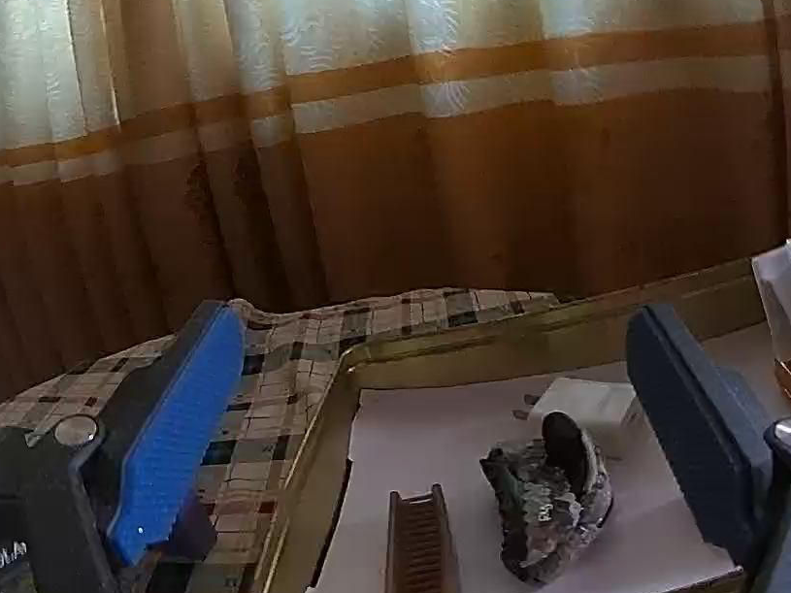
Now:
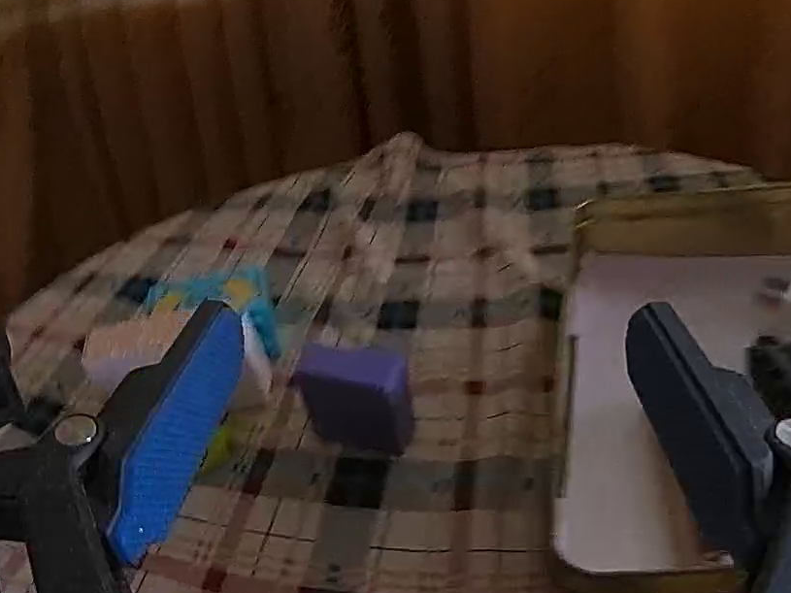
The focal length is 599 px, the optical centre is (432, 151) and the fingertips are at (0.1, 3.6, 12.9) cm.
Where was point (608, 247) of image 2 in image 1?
[378, 385]
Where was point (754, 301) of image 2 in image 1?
[513, 416]
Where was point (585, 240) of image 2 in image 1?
[354, 381]
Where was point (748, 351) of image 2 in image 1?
[482, 462]
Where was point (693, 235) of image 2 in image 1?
[463, 365]
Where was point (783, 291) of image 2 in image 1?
[532, 406]
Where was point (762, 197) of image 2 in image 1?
[540, 319]
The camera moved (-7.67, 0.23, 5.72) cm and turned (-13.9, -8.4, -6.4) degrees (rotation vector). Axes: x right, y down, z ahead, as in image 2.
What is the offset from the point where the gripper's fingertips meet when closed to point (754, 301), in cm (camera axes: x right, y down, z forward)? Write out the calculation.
Same point in image 1: (513, 416)
Lens distortion: too large to triangulate
Estimated depth ~ 24.8 cm
Right of the camera ~ 15.3 cm
Down from the camera ~ 7.1 cm
Offset = (right, down, depth) - fingertips = (15.3, 7.1, 24.8) - (0.1, 3.6, 12.9) = (15.2, 3.5, 11.9) cm
Between the fingers? no
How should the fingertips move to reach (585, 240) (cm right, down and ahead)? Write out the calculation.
Same point in image 1: (354, 381)
Lens distortion: small
Corrected for the turn = (354, 381) rotated by (13.9, 8.4, 6.4) degrees = (429, 220)
Parallax in x = 429 - 585 = -156 px
Pixels from centre = 429 - 432 = -3 px
Depth = (focal length * move right - pixels from centre * move ahead) / parallax = (599 * (-7.67) - (-3) * 5.72) / (-156) = (-4594.33 - (-17.16)) / (-156) = -4577.17 / (-156) = 29.3 cm
Right of the camera ~ 7.7 cm
Down from the camera ~ 4.5 cm
Offset = (right, down, depth) - fingertips = (7.7, 4.5, 29.3) - (0.1, 3.6, 12.9) = (7.6, 0.9, 16.4) cm
Between the fingers? no
